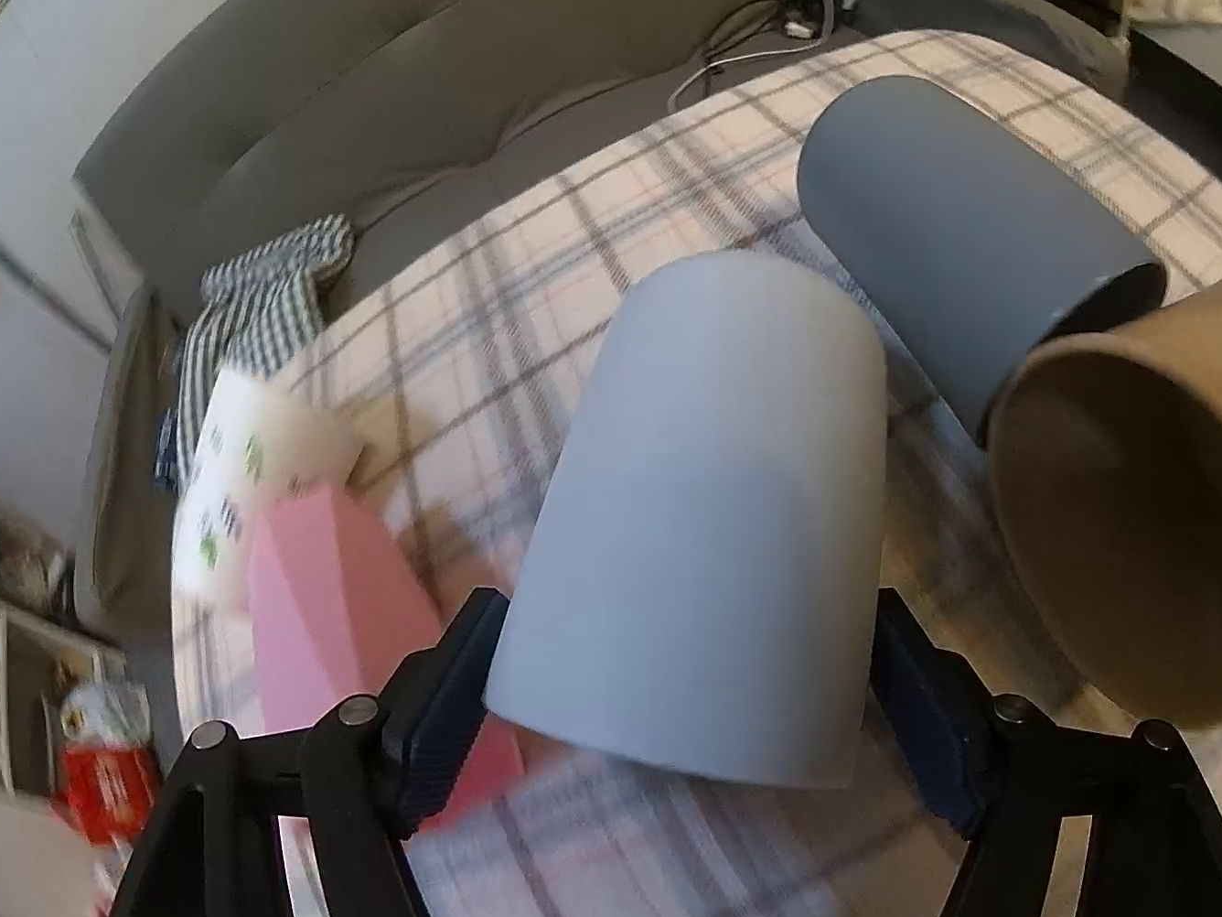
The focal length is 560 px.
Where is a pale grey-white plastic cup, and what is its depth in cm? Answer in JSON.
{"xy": [696, 598], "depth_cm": 7.6}
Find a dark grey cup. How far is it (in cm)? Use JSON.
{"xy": [976, 246], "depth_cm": 10.6}
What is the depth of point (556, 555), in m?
0.086
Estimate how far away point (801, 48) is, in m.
0.632
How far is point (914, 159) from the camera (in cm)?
12.0
